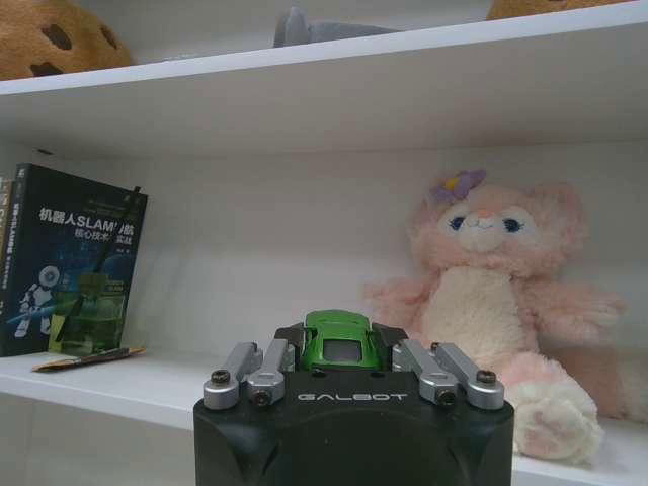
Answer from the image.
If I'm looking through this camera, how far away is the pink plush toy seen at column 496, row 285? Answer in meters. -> Estimated at 0.404 m.
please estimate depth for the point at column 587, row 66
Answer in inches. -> It's about 13.4 in away.
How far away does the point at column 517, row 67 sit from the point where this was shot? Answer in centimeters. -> 34.9 cm or so.
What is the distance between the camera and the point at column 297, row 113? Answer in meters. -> Somewhere near 0.472 m.
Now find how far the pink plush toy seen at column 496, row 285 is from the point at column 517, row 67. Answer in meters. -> Close to 0.207 m.
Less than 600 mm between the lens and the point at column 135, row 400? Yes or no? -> yes
